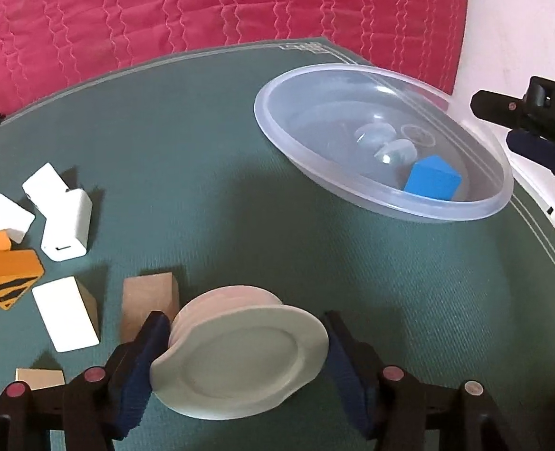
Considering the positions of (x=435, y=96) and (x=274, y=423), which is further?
(x=435, y=96)

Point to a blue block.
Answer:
[432, 179]

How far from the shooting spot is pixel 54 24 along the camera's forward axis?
287 millimetres

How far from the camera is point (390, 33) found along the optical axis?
546 mm

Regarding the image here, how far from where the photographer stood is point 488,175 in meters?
0.200

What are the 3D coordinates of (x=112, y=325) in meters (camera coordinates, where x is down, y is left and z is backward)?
(0.048, 0.079, -0.119)

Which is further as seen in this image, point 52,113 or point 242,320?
point 52,113

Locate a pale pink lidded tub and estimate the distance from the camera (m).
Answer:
(240, 361), 0.092 m

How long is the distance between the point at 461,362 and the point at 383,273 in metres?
0.063

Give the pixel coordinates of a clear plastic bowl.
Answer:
(477, 205)

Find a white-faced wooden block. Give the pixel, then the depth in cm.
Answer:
(66,319), 10.5 cm

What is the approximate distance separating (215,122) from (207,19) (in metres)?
0.323

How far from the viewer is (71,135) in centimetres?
24.9

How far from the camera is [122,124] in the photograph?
253 mm

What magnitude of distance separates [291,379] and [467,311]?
0.339 feet

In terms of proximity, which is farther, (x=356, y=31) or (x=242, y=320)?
(x=356, y=31)

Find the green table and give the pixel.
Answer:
(197, 171)

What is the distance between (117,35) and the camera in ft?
1.182

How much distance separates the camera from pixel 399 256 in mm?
152

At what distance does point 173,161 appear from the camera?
20.6cm

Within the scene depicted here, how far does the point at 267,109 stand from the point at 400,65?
0.613 meters

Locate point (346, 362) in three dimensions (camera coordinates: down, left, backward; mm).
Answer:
(42, -22, -82)
